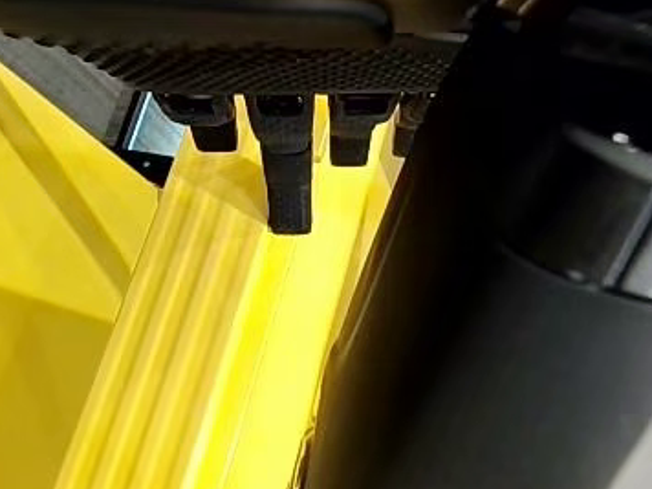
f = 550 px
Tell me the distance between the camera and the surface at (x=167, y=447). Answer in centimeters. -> 20.0
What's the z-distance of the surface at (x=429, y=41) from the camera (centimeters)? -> 6.1
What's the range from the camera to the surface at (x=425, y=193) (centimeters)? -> 6.5
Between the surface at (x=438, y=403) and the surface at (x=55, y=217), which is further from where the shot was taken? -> surface at (x=55, y=217)
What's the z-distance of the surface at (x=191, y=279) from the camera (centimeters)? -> 21.9
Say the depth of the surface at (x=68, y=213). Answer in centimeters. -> 57.5
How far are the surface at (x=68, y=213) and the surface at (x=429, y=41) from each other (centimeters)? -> 58.4
